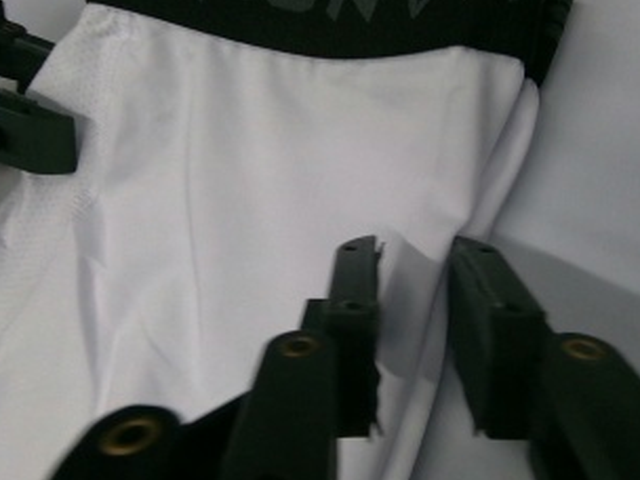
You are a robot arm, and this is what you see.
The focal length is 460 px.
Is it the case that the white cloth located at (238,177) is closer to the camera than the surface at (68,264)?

Yep

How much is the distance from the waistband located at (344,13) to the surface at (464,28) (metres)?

0.036 m

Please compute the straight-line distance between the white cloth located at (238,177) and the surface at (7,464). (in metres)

0.116 m

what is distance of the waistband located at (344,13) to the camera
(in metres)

0.122 m

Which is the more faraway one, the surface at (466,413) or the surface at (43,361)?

The surface at (43,361)

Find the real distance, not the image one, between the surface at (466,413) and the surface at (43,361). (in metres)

0.134 m

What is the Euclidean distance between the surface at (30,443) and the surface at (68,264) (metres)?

0.055 m

